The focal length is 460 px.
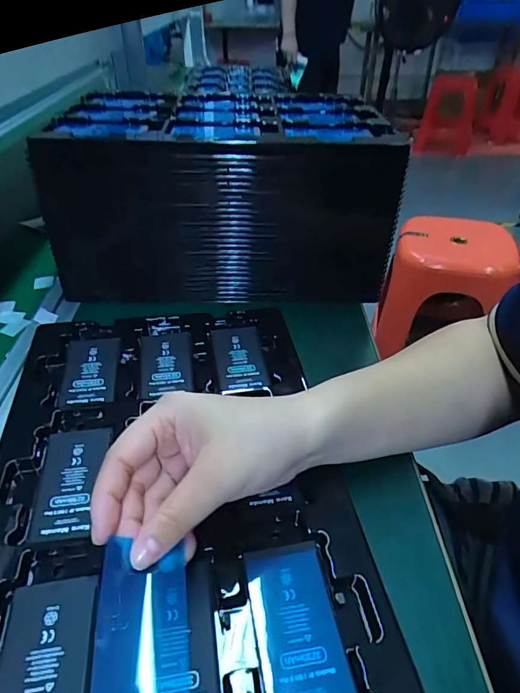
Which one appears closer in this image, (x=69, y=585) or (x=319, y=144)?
(x=69, y=585)

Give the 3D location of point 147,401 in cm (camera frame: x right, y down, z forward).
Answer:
(-8.7, 4.2, 35.4)

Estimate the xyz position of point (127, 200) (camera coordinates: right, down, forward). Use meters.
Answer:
(-0.120, -0.134, 0.421)

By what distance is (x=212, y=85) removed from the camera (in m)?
1.118

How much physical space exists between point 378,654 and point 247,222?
0.348 m

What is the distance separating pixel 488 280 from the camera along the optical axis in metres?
1.109

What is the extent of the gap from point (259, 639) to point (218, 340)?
246 millimetres

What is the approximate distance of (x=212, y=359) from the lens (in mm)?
406

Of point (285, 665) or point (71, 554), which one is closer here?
point (285, 665)

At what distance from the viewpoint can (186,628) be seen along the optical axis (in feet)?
0.781

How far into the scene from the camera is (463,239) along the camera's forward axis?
3.797 ft

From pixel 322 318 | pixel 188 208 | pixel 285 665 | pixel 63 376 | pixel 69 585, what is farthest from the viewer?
pixel 322 318

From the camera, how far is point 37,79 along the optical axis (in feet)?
2.631

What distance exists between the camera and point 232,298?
488 millimetres

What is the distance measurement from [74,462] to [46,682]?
0.422ft

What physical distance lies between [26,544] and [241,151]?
32.8cm

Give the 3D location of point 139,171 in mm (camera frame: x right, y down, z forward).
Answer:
(-104, -151, 397)

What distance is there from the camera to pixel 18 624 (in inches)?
9.35

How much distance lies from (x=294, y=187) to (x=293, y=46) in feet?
6.600

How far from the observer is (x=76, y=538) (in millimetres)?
272

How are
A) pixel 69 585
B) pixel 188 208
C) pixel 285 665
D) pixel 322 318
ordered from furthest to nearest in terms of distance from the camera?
pixel 322 318 > pixel 188 208 > pixel 69 585 > pixel 285 665

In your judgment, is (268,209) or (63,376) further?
(268,209)

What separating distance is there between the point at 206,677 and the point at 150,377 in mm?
216
